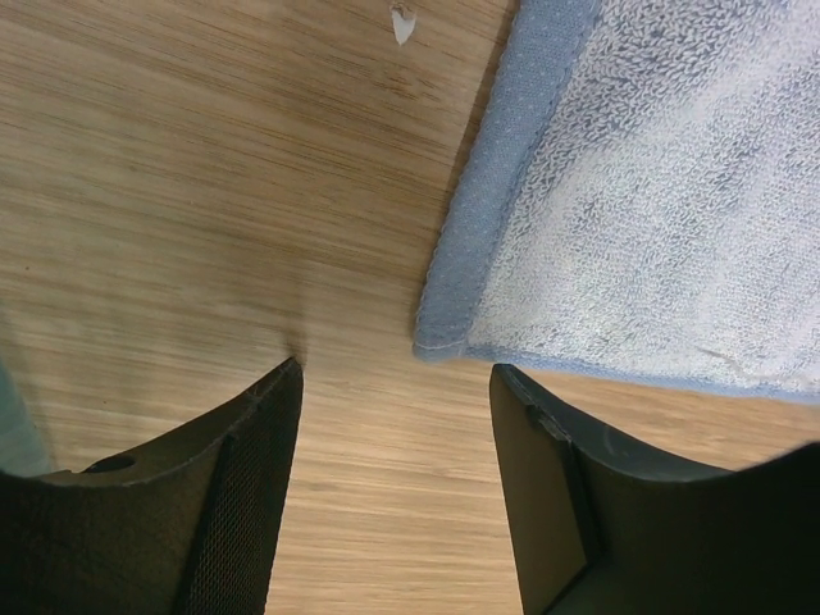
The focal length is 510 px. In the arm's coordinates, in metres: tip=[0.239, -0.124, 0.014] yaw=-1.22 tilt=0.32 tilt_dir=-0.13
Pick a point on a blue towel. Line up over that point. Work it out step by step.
Blue towel: at (631, 236)
Where the gripper would land: (396, 358)
Error right in the image ~ 0.066 m
Error up in the image ~ 0.038 m
Image right, in the arm's axes = (cos(yaw), sin(yaw)) = (cos(-1.22), sin(-1.22)) = (0.344, -0.939)
Image up, in the arm's axes = (-sin(yaw), cos(yaw)) = (0.939, 0.344)
Move = error right * image right + error up * image up = 0.066 * (0.344, -0.939) + 0.038 * (0.939, 0.344) = (0.058, -0.049) m
New position = tip + move = (0.239, -0.124) + (0.058, -0.049) = (0.297, -0.173) m
Length of the move = sqrt(0.058**2 + (-0.049)**2) = 0.076 m
Already lined up (within 0.02 m)? 0.076 >= 0.02, so no
